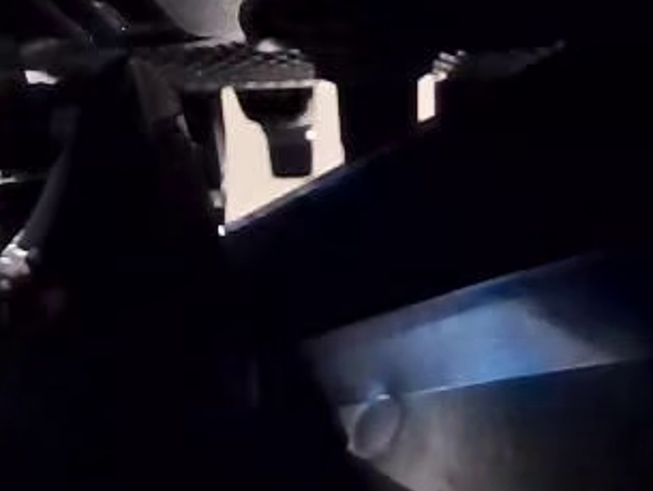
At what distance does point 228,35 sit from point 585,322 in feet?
0.156

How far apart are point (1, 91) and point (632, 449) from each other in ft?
0.238

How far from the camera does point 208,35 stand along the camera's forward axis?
63 millimetres

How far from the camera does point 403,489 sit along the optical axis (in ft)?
0.254

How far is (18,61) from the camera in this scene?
0.186ft

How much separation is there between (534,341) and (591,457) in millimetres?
13

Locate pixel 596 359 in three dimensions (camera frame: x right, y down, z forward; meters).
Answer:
(0.028, 0.011, 0.072)

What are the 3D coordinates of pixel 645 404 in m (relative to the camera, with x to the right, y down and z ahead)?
(0.032, 0.016, 0.071)

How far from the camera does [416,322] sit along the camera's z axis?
7.8 centimetres

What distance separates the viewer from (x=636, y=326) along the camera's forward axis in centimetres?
7.0

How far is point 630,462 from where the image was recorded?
0.241 ft

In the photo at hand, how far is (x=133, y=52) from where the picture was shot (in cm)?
6.4

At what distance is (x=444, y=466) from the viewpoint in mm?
77

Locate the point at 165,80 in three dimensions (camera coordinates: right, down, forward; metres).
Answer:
(-0.018, -0.019, 0.071)

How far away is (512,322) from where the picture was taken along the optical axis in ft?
0.245
